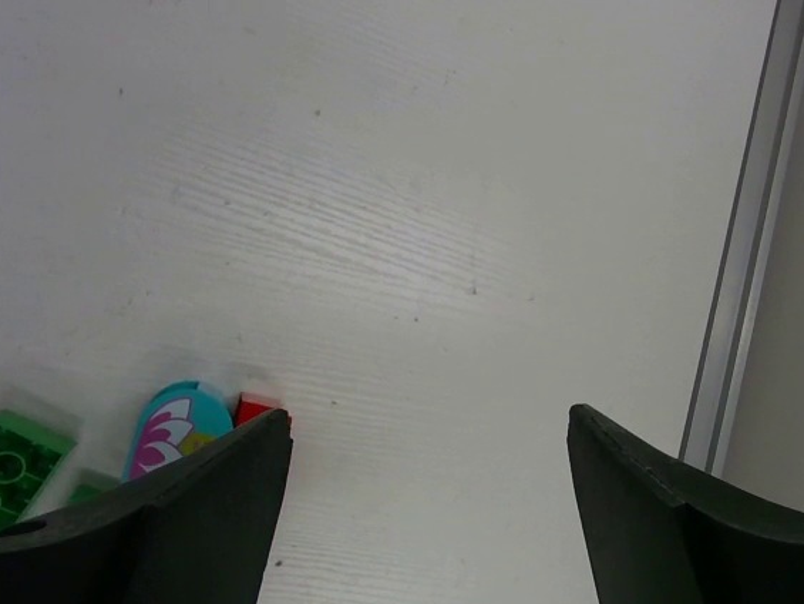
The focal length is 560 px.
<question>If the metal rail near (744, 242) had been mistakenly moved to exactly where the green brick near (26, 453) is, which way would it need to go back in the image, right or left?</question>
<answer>right</answer>
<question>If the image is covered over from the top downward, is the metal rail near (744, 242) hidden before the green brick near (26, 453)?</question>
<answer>yes</answer>
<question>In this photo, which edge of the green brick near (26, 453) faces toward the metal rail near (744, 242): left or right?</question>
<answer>right</answer>
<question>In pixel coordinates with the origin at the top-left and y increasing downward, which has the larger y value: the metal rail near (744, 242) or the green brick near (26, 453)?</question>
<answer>the green brick</answer>
